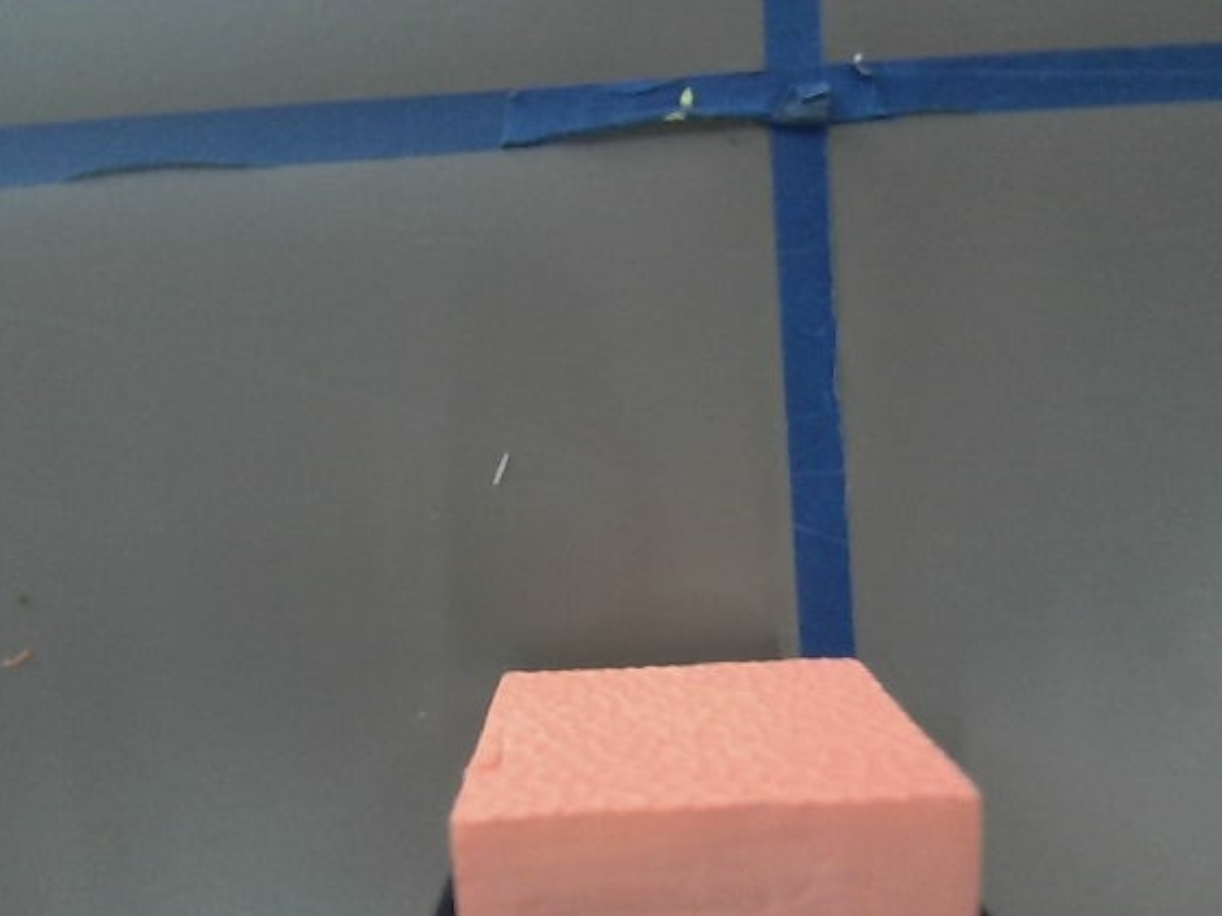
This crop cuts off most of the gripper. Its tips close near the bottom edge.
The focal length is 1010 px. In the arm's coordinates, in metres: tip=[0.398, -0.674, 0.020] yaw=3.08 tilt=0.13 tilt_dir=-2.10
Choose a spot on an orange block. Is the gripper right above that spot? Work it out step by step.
Orange block: pixel (704, 851)
Where the gripper would land: (693, 887)
Gap right in the picture ≈ -0.003 m
Gap up in the picture ≈ 0.021 m
Picture right, in the arm's axes = (cos(yaw), sin(yaw)) = (cos(3.08), sin(3.08)) = (-0.998, 0.062)
Picture up, in the arm's axes = (-sin(yaw), cos(yaw)) = (-0.062, -0.998)
Move = gap right × picture right + gap up × picture up = -0.003 × (-0.998, 0.062) + 0.021 × (-0.062, -0.998) = (0.002, -0.021) m
New position = tip + move = (0.398, -0.674) + (0.002, -0.021) = (0.400, -0.695) m
Distance to move = √(0.002² + (-0.021)²) = 0.021 m
Lined up (within 0.02 m)? 0.021 ≥ 0.02, so no
